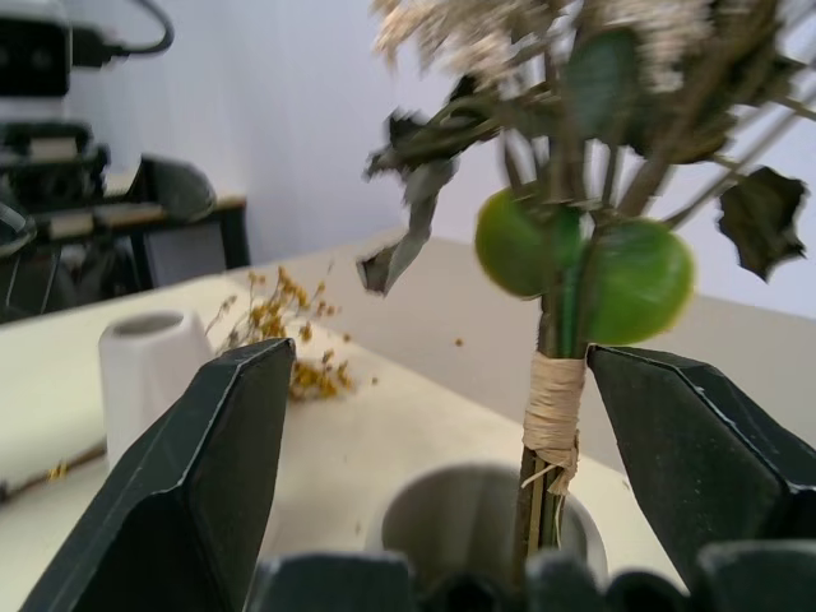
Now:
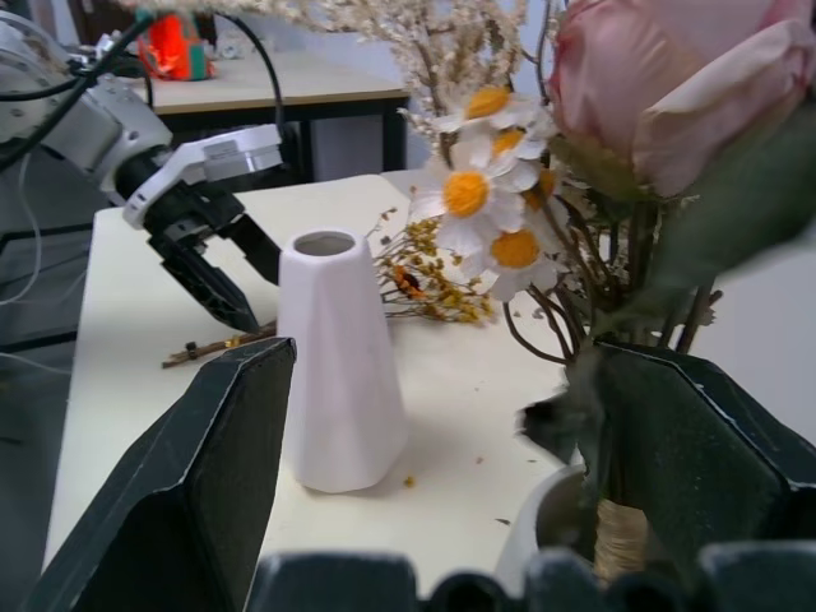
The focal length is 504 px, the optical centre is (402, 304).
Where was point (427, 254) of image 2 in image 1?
[276, 336]
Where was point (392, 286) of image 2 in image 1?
hidden
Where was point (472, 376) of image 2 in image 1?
[339, 449]
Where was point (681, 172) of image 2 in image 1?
moved
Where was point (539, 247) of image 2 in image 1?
moved
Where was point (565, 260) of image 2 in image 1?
moved
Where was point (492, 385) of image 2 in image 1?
[361, 453]
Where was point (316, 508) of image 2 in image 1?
out of view
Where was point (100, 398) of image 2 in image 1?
out of view
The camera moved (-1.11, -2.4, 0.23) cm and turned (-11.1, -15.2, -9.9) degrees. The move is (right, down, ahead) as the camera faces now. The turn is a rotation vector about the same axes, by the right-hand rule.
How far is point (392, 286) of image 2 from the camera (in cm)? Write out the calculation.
Same point in image 1: hidden, so can't triangulate
Depth ≈ 47.9 cm
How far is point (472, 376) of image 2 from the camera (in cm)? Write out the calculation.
Same point in image 1: (339, 449)
Lens distortion: small
Without the rotation = (339, 449) rotated by (11.1, 15.2, 9.9) degrees = (458, 346)
Parallax in y = 346 - 376 = -30 px
Pixels from centre = 346 - 304 = 42 px
Depth = (focal length · move down - pixels from centre · move ahead) / parallax = (504 · (-2.4) - 42 · 0.23) / (-30) = (-1209.6 - 9.66) / (-30) = -1219.26 / (-30) = 40.6 cm
